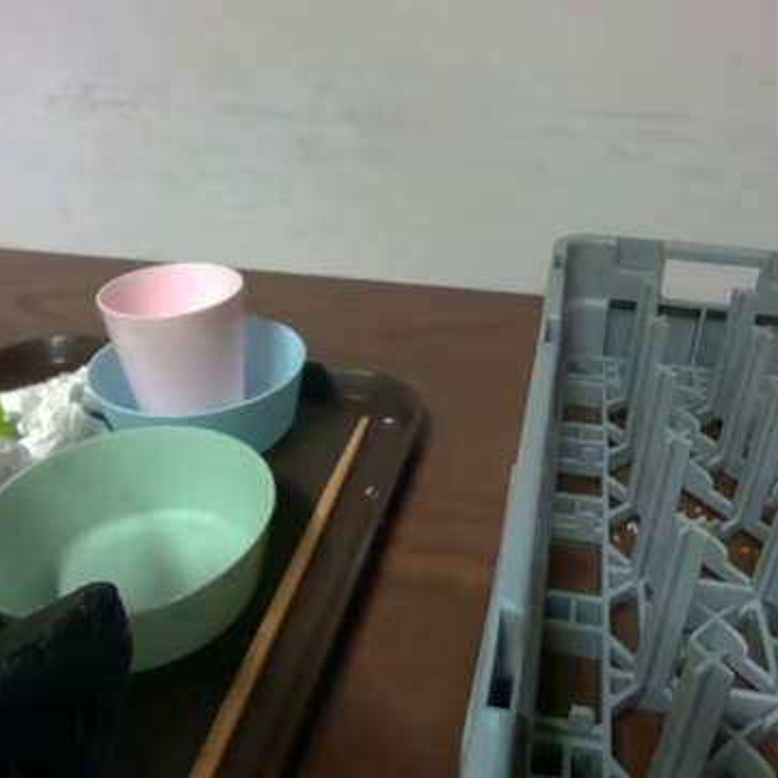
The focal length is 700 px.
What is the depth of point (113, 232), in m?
0.66
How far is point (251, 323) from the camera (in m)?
0.44
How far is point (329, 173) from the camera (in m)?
0.59
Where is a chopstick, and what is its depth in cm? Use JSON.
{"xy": [232, 709], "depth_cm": 25.8}
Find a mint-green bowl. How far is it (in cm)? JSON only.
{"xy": [141, 511], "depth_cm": 33.9}
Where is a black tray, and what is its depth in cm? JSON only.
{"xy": [178, 690], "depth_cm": 26.6}
